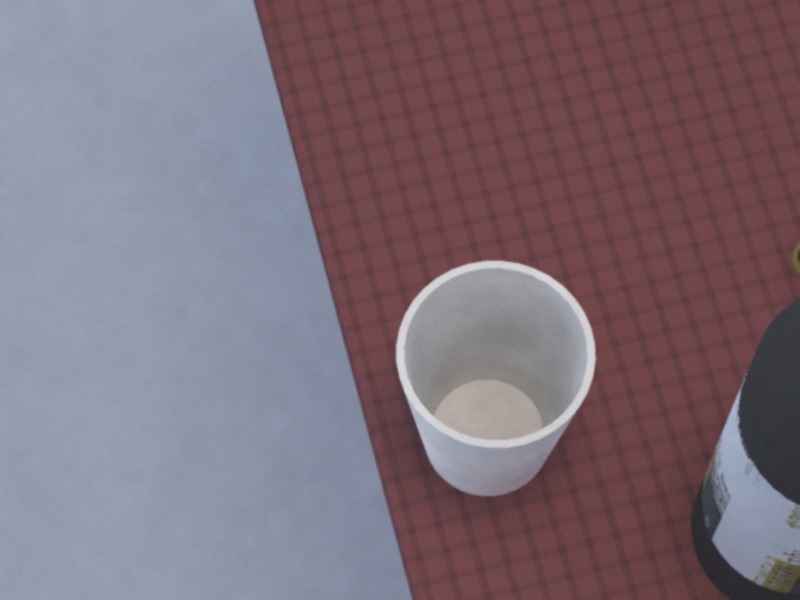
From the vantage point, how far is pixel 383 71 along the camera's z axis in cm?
105.9

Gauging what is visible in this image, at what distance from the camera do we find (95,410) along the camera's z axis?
1.841 meters

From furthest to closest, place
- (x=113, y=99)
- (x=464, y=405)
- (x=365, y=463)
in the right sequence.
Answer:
1. (x=113, y=99)
2. (x=365, y=463)
3. (x=464, y=405)

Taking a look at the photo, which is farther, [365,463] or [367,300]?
[365,463]

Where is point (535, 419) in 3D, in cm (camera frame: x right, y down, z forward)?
(5.8, 5.1, 99.4)

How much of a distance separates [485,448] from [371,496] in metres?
0.934

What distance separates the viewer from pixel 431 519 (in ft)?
3.221

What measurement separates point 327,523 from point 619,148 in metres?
0.815

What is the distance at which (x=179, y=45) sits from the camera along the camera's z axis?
1960 mm

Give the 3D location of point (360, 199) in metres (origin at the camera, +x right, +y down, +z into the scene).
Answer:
(-0.018, -0.045, 1.036)

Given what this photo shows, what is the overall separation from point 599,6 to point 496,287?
0.666 ft

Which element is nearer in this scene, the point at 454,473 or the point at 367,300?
the point at 454,473

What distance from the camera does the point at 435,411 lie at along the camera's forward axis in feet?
3.263

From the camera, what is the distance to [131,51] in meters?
1.958

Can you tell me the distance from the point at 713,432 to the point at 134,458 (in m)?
0.902

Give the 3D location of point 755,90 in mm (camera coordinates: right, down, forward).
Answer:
(162, -96, 1055)

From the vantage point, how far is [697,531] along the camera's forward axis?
962 millimetres

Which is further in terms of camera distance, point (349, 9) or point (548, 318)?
point (349, 9)

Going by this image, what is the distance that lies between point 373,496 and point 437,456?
874 mm

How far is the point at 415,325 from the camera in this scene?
0.913 metres

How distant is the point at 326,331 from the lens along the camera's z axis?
73.44 inches

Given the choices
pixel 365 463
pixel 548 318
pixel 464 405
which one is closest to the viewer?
pixel 548 318

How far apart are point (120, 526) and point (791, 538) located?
3.332ft
